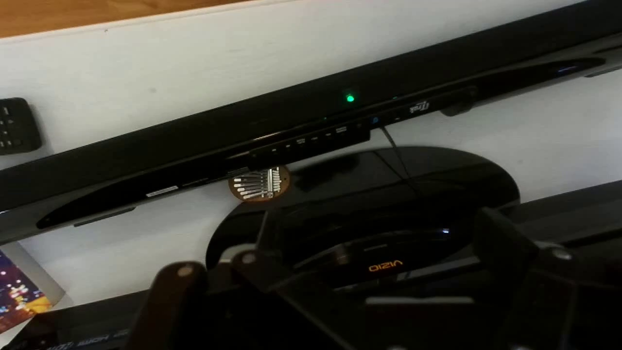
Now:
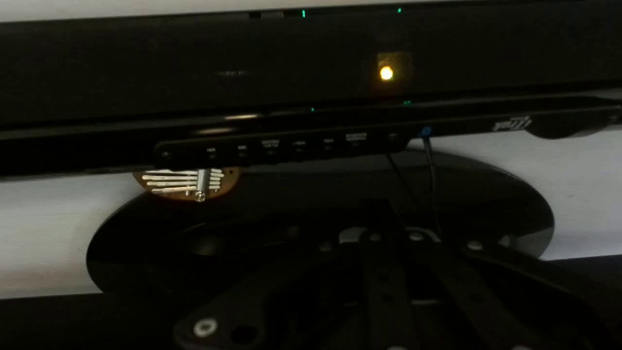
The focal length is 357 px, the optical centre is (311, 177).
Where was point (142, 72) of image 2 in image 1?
[237, 124]
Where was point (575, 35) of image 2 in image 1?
[443, 59]
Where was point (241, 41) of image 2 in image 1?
[278, 101]
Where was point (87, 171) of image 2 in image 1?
[217, 174]
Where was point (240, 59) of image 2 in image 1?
[279, 108]
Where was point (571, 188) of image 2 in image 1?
[516, 154]
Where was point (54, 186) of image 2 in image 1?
[186, 213]
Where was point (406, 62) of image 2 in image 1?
[356, 90]
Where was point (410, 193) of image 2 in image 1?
[400, 177]
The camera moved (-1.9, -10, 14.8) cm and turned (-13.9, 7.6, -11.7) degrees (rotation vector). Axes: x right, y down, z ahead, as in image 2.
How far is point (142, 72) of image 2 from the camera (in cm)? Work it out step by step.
Match in image 1: (237, 124)
Lens distortion: small
Without the rotation = (237, 124) rotated by (13.9, -7.6, 11.7) degrees = (202, 6)
Shift in y = 6 − 72 = -66 px
Pixels from centre = 6 − 177 = -171 px
Depth = (focal length × move down − pixels from centre × move ahead) / shift = (357 × (-10) − (-171) × 14.8) / (-66) = (-3570 − (-2530.8)) / (-66) = -1039.2 / (-66) = 15.7 cm
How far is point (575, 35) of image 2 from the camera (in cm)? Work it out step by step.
Match in image 1: (443, 59)
Lens distortion: small
Without the rotation = (443, 59) rotated by (13.9, -7.6, 11.7) degrees = (434, -11)
Shift in x = 434 − 575 = -141 px
Pixels from centre = 434 − 311 = 123 px
Depth = (focal length × move right − pixels from centre × move ahead) / shift = (357 × (-1.9) − 123 × 14.8) / (-141) = (-678.3 − 1820.4) / (-141) = -2498.7 / (-141) = 17.7 cm
